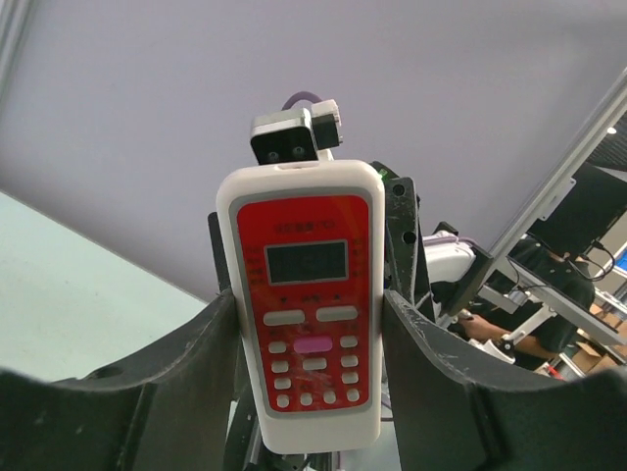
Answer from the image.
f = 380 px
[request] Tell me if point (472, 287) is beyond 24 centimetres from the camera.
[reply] Yes.
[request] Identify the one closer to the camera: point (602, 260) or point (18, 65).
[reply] That's point (18, 65).
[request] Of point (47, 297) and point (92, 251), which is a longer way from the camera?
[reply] point (92, 251)
